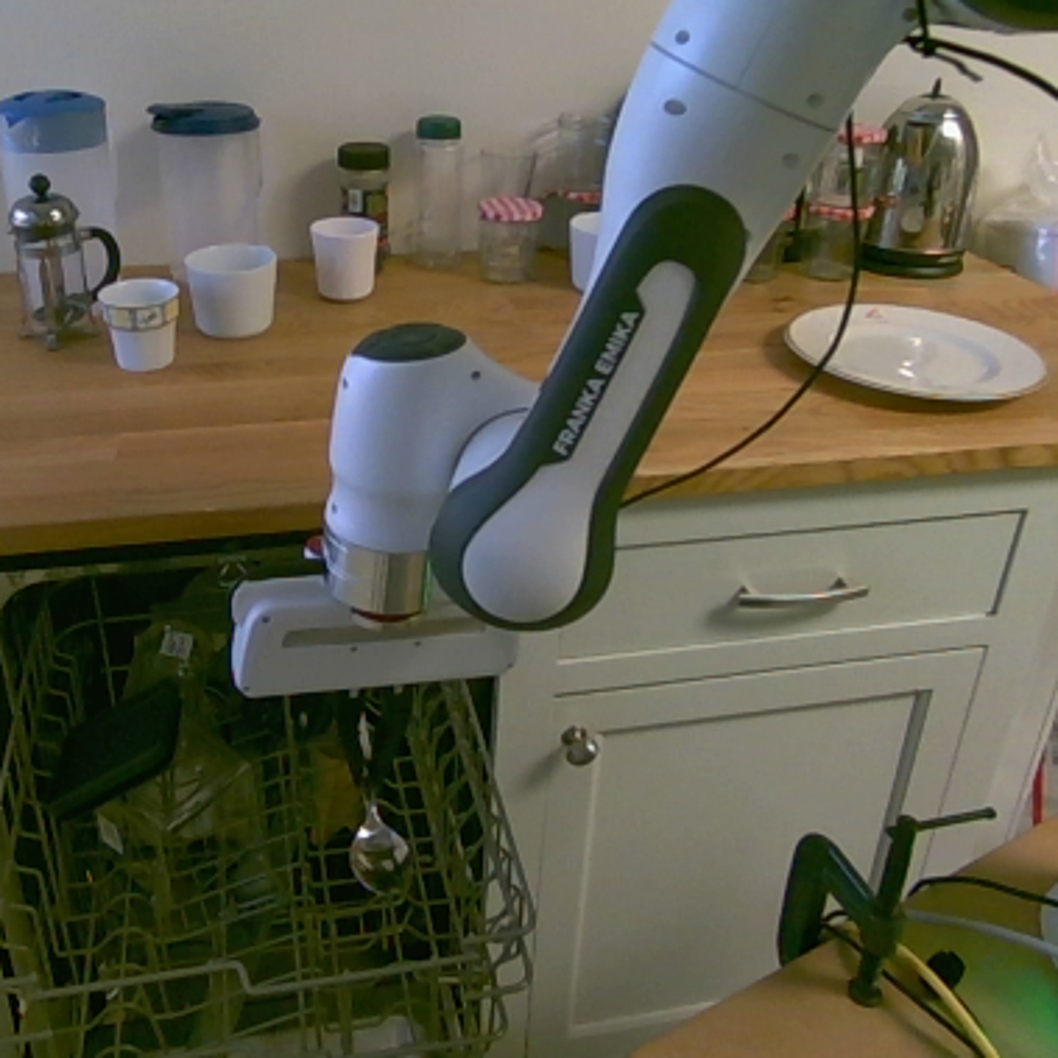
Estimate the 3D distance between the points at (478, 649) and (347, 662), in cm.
9.3
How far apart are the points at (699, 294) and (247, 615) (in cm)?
35.9
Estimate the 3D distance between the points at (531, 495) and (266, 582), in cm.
22.6
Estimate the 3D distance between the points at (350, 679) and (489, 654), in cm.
9.9
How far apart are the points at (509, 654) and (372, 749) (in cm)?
12.5
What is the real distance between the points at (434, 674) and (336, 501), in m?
0.15
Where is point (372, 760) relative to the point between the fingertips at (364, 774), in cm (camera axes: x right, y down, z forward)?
0.6, -1.5, -1.3
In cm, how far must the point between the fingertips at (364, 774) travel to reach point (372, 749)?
2.7
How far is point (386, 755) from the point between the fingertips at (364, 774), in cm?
3.1
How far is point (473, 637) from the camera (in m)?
0.77
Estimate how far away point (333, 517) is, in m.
0.72
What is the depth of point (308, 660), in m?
0.75
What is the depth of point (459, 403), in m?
0.68
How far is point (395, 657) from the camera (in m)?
0.76
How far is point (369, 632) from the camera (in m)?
0.75
